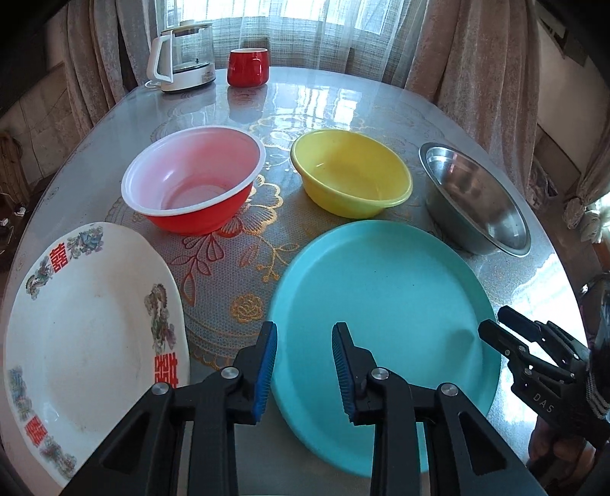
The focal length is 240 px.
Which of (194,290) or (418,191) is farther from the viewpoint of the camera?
(418,191)

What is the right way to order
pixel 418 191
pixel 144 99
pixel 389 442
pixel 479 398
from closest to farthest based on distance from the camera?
1. pixel 389 442
2. pixel 479 398
3. pixel 418 191
4. pixel 144 99

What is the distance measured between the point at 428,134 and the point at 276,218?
1.326 feet

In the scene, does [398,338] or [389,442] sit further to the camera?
[398,338]

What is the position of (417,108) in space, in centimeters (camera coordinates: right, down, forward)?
(31.4, -43.4, 47.6)

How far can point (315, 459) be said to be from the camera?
10.9 cm

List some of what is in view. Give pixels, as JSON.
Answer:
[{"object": "white plate", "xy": [87, 328]}]

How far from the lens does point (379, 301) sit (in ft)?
0.549

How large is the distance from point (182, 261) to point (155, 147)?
0.107 m

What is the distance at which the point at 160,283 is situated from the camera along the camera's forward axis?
4.60 inches

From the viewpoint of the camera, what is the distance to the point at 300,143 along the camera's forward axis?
0.195m

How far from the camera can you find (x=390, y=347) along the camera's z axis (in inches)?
5.98

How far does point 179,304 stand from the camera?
0.110 m

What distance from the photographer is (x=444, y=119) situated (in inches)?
19.05

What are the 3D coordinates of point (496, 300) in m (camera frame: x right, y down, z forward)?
(0.213, 0.037, 0.190)

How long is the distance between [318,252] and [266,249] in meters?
0.041

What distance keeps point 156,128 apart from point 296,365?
38.1 centimetres

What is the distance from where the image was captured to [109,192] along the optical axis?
19.1 centimetres
